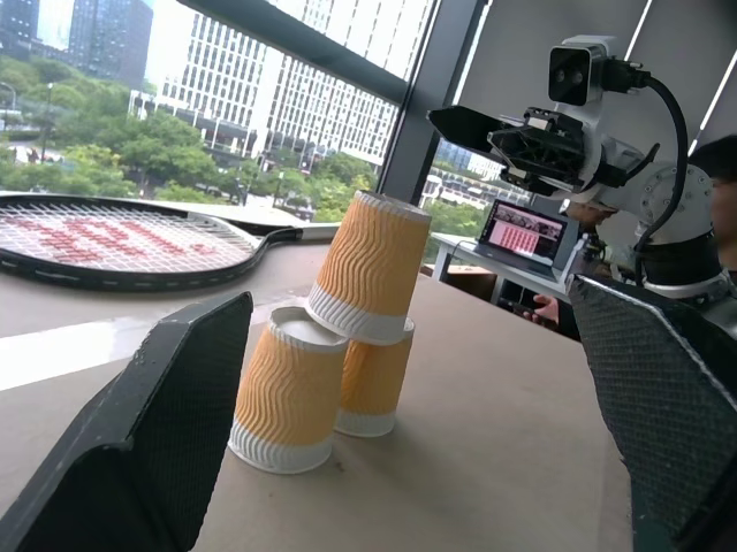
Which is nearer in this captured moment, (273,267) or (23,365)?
(23,365)

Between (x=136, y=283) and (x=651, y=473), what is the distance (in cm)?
43.9

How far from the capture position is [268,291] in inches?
21.31

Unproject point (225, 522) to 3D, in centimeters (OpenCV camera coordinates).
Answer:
(-7.2, 12.3, 22.4)

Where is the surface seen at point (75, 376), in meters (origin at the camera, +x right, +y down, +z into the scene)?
(-0.190, 0.066, 0.290)

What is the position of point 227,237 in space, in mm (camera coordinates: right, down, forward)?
(-209, -55, 666)

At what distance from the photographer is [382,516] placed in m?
0.260

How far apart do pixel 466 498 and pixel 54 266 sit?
1.260 feet

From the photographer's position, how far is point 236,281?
540 millimetres

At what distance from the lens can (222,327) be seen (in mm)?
84

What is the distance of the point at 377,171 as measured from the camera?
1711mm

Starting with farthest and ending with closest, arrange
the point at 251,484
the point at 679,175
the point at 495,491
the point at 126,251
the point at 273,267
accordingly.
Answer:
the point at 273,267 → the point at 126,251 → the point at 679,175 → the point at 495,491 → the point at 251,484

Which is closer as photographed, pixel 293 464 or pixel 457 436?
pixel 293 464

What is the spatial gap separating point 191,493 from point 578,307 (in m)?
0.080

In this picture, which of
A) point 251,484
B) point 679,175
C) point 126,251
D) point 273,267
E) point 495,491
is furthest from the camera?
point 273,267

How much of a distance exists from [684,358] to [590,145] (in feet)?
1.078

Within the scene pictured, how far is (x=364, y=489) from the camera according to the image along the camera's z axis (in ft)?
0.911

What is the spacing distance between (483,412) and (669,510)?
37.4cm

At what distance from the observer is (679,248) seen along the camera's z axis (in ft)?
1.308

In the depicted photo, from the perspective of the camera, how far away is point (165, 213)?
651 mm

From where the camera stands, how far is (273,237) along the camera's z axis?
0.730m

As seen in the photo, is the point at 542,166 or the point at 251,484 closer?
the point at 251,484

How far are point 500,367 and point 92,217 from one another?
0.529 meters
